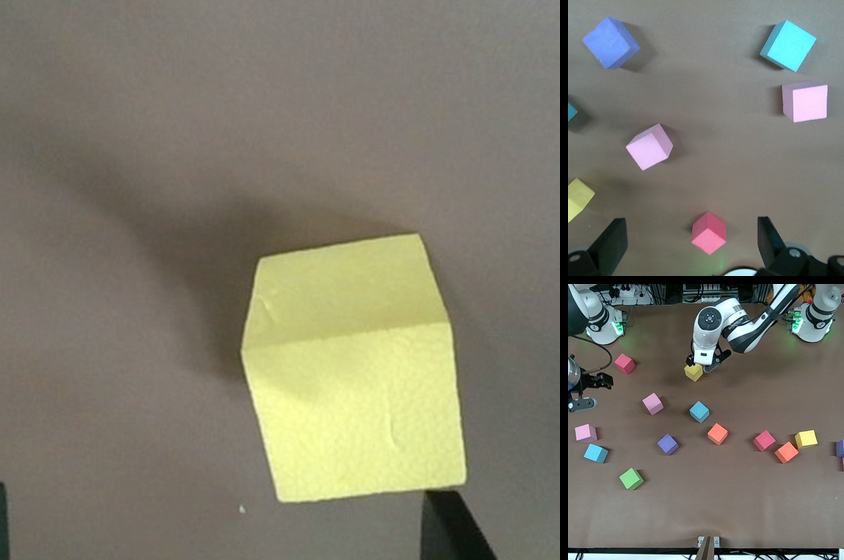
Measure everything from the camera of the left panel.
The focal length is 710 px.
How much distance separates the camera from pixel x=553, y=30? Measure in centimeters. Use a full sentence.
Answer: Seen from the camera, pixel x=553, y=30 lies at a depth of 21.7 cm.
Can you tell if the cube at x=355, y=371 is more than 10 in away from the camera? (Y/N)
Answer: N
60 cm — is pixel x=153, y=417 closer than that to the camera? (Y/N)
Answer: Y
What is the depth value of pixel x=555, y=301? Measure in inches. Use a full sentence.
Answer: The distance between the lens and pixel x=555, y=301 is 10.2 in.
